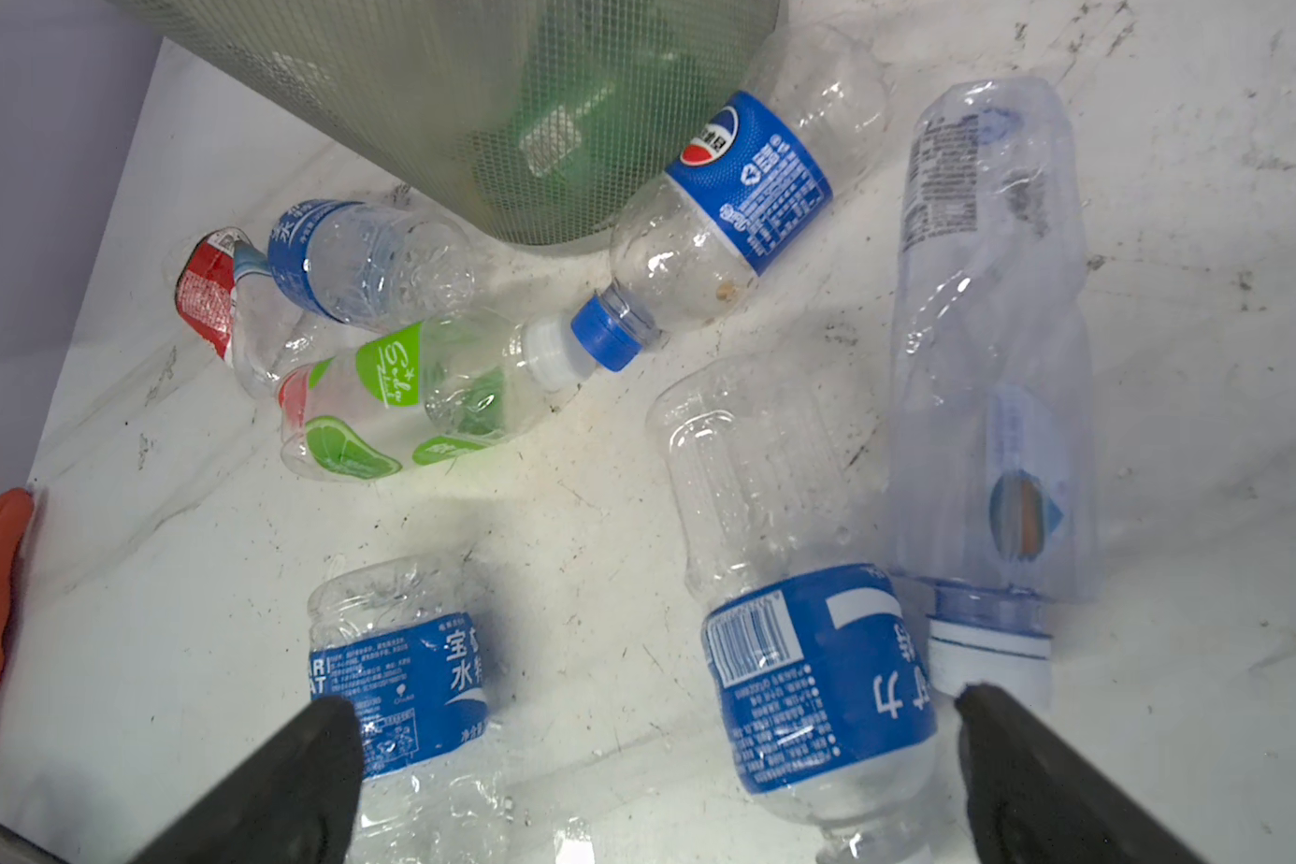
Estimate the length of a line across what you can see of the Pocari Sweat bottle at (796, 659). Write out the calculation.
Actual span ≈ 5.8 cm
Edge pixels: (715, 681), (906, 630)
Span in the image = √((906 - 715)² + (681 - 630)²) = 198 px
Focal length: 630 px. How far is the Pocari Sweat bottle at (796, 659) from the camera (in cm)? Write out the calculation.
Distance from the camera = focal length · actual span / span in the image = 630 · 5.8 / 198 = 18.5 cm
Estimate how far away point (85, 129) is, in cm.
61.7
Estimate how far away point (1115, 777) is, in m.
0.19
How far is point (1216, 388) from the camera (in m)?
0.20
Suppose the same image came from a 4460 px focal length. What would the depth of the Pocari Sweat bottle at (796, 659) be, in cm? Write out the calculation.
Distance from the camera = focal length · actual span / span in the image = 4460 · 5.8 / 198 = 130.6 cm
